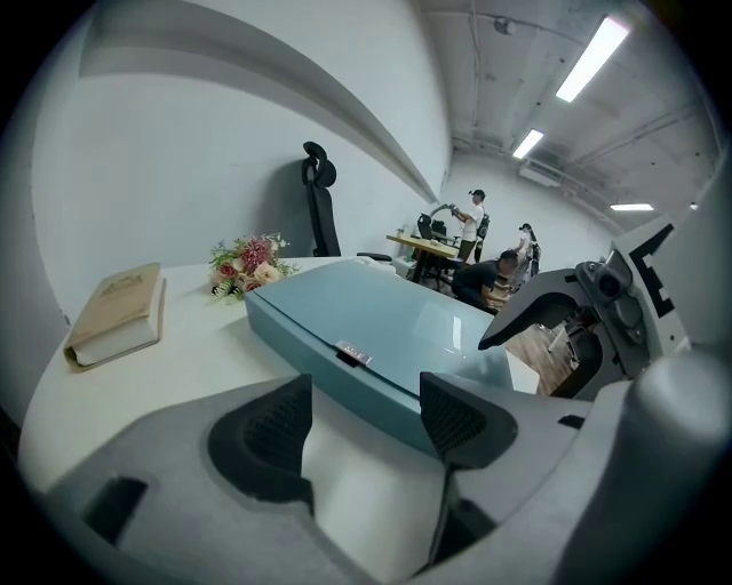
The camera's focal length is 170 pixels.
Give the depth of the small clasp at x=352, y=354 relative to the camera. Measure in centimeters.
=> 14.4 centimeters
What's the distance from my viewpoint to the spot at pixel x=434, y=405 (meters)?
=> 0.071 meters
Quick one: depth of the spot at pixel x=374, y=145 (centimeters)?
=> 113.3 centimeters
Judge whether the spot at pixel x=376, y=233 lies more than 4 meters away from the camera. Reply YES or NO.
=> NO
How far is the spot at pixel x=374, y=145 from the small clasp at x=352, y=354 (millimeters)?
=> 1565 millimeters
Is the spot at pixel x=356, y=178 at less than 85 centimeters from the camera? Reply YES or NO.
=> NO
